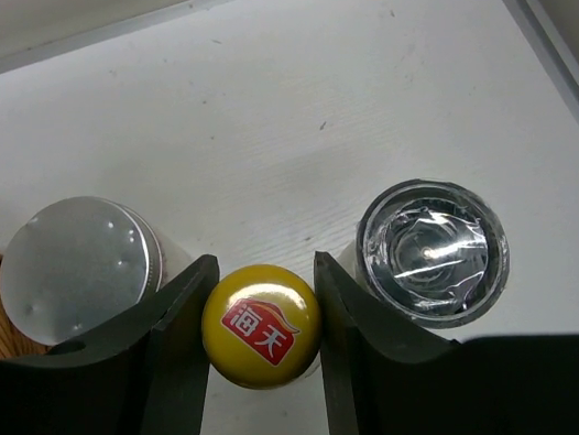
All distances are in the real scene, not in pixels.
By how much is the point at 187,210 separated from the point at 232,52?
140mm

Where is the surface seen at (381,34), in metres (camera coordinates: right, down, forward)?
(0.077, -0.153, 0.359)

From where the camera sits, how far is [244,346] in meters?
0.11

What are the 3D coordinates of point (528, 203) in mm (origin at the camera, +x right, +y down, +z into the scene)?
(178, -11, 322)

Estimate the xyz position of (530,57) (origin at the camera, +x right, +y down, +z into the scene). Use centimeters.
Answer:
(19.8, -13.1, 35.4)

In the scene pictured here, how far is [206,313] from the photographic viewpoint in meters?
0.11

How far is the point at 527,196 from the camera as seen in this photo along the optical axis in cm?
32.4

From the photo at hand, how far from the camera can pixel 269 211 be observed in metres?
0.32

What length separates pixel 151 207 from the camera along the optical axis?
321 mm

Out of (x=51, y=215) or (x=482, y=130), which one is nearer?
(x=51, y=215)

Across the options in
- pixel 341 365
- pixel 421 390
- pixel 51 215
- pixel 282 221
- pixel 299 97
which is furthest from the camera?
pixel 299 97

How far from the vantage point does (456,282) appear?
17.9cm

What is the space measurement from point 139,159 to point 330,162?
14.7cm

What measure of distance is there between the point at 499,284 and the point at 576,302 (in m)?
0.17

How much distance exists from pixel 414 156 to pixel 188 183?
0.17 m

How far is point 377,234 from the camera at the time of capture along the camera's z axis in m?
0.18

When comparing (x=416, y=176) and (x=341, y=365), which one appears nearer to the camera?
(x=341, y=365)

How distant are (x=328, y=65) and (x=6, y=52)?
0.911 ft

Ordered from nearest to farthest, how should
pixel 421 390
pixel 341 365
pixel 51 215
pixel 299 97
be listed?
pixel 421 390 → pixel 341 365 → pixel 51 215 → pixel 299 97

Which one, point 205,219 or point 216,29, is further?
point 216,29

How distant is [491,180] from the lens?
32.7cm

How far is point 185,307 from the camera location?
97mm

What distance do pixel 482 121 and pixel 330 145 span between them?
0.12 m
